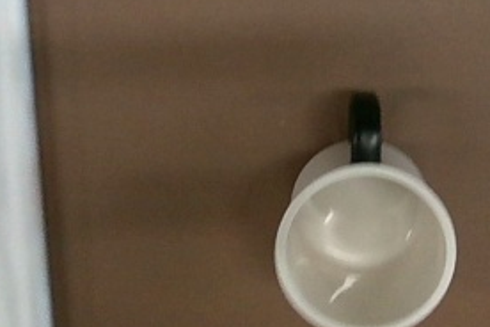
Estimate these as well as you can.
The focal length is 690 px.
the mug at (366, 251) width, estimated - 9.3 cm
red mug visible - false
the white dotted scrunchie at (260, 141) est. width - not visible
